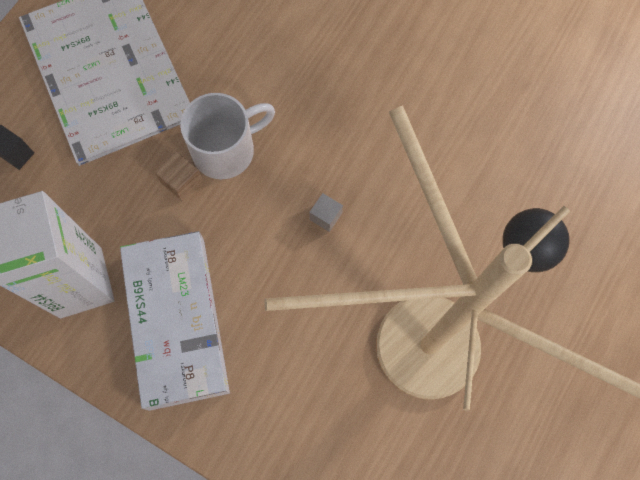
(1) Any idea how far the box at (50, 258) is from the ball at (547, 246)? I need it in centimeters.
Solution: 44.5
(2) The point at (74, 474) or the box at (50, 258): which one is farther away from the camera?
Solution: point at (74, 474)
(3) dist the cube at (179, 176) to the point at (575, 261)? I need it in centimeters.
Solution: 49.0
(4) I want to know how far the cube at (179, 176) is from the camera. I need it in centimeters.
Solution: 84.7
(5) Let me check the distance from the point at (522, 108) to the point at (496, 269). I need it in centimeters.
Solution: 50.6
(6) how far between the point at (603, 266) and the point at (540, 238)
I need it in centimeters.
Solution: 33.6
